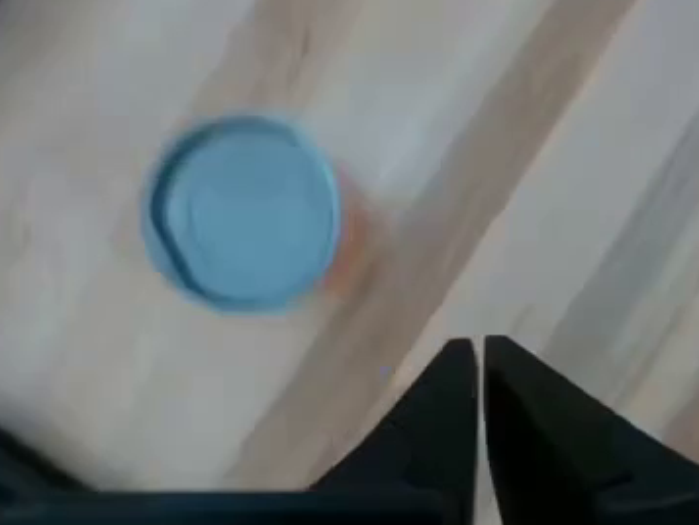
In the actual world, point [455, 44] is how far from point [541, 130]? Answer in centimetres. ~5.0 cm
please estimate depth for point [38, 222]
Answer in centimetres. Looks like 27.9 cm.
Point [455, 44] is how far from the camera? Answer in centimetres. I'd estimate 25.4 cm.
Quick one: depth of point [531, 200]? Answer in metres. Maybe 0.249 m.
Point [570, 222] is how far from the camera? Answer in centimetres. Estimated at 24.6 cm.
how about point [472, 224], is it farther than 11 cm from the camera yes
